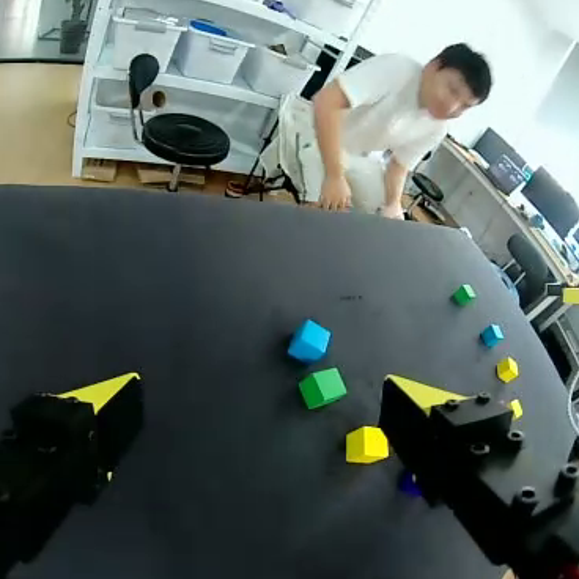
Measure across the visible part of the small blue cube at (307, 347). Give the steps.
Actual span ≈ 4.3 cm
Endpoints: (300, 361), (319, 325)
Span in pixels = √((319 - 300)² + (361 - 325)²) = 41 px
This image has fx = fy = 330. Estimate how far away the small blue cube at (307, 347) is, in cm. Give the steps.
Distance from the camera = focal length · actual span / span in pixels = 330 · 4.3 / 41 = 34.6 cm
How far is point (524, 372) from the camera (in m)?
0.51
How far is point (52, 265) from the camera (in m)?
0.29
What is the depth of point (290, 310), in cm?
38.3
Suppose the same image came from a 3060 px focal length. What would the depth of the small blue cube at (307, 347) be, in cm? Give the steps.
Distance from the camera = focal length · actual span / span in pixels = 3060 · 4.3 / 41 = 320.9 cm
